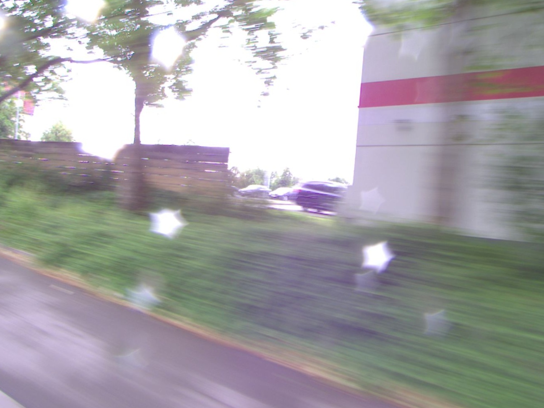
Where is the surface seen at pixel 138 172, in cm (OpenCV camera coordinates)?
(-305, -68, 969)

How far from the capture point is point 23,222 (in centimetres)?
814

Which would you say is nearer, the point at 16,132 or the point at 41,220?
the point at 41,220

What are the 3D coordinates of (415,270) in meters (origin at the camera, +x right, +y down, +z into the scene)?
(1.63, 0.72, 4.56)

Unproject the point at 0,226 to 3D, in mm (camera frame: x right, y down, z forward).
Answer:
(-5294, 429, 8387)

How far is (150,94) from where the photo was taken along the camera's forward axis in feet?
15.7

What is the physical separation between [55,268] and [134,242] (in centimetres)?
128

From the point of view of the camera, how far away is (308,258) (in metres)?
4.48

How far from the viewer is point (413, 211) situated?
1247 centimetres

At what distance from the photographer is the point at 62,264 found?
665cm

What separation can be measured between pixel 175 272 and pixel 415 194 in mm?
9099

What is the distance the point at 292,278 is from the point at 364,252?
80cm

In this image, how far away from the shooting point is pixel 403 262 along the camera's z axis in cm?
465

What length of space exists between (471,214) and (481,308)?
8918 millimetres

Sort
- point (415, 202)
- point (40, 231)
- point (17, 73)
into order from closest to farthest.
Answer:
point (40, 231) < point (415, 202) < point (17, 73)

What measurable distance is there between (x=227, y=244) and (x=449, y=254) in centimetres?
275

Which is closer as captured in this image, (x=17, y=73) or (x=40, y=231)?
(x=40, y=231)

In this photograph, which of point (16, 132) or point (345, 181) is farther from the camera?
point (16, 132)

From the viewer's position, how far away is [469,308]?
372 centimetres

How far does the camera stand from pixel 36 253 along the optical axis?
6915mm

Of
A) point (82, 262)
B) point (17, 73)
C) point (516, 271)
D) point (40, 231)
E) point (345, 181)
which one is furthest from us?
point (17, 73)

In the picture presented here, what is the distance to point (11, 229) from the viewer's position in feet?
26.1

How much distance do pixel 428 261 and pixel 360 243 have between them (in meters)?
0.87
